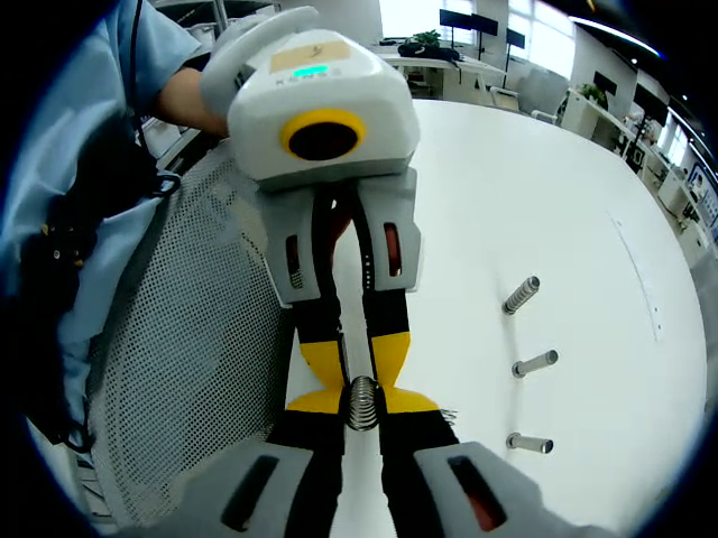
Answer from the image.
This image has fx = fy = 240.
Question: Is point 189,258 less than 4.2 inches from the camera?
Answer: nope

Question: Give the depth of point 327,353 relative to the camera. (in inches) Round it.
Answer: 5 inches

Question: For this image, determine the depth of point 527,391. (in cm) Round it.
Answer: 18 centimeters

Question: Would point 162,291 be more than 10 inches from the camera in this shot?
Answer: nope

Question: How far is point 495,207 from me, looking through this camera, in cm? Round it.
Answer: 30 centimeters

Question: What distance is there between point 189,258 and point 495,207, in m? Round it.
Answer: 0.38 meters

